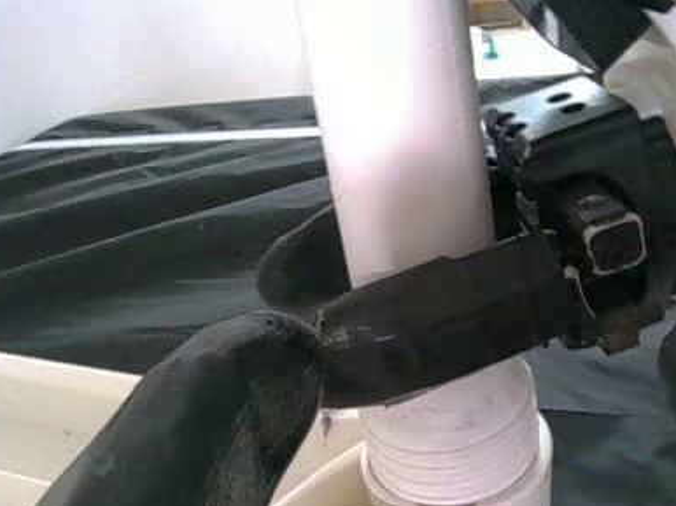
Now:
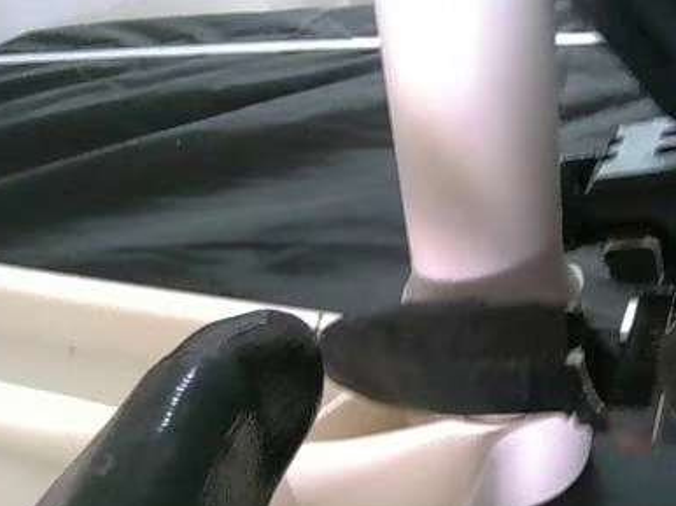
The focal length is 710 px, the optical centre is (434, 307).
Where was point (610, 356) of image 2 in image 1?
moved
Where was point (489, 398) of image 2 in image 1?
moved
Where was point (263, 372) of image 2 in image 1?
on the gripper
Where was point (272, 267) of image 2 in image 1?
hidden
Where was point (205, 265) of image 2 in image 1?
hidden
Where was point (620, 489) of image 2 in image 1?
out of view
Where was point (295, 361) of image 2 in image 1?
on the gripper
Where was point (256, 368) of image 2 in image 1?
on the gripper
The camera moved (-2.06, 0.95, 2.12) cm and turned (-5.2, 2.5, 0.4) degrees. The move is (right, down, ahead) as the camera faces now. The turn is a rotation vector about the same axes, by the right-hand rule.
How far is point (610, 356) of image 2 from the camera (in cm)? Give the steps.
Match in image 1: it moved, so can't triangulate
Depth by eye ≈ 13.2 cm
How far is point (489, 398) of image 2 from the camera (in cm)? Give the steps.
Match in image 1: it moved, so can't triangulate
Depth by eye ≈ 14.0 cm
